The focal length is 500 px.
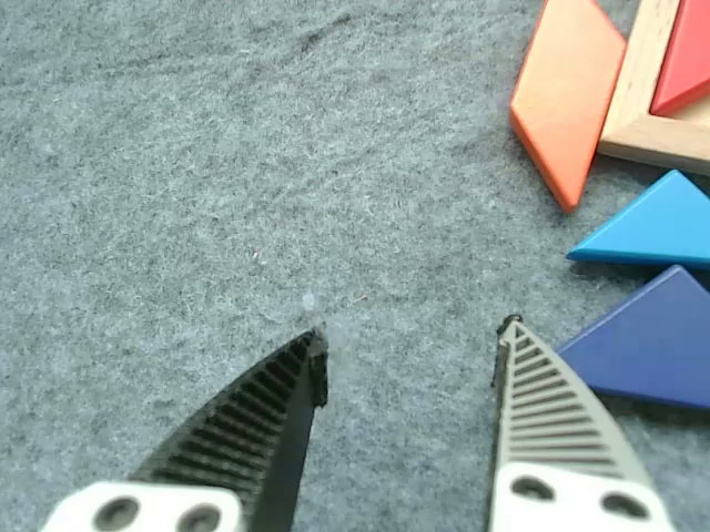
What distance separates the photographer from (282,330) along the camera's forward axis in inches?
6.23

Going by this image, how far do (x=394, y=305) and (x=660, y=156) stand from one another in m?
0.081

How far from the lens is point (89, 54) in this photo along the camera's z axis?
204mm

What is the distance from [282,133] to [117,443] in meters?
0.118

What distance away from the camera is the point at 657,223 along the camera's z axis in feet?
0.418

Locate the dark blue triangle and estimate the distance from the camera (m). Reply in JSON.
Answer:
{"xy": [655, 345], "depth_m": 0.121}

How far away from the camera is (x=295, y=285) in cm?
16.0

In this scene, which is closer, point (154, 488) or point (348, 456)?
point (154, 488)

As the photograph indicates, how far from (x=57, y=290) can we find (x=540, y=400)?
0.562ft

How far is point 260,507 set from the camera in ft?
0.261

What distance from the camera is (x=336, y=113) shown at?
0.168m

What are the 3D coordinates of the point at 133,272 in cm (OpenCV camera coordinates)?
(-7.8, 0.2, 17.8)

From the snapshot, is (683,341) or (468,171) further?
(468,171)

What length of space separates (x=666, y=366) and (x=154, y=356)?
0.492 ft

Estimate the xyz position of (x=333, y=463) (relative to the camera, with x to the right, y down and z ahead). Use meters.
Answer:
(-0.006, 0.058, 0.146)

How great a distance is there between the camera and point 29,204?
198 millimetres

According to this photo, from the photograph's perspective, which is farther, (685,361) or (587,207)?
(587,207)

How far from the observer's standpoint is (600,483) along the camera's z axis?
7.5 cm
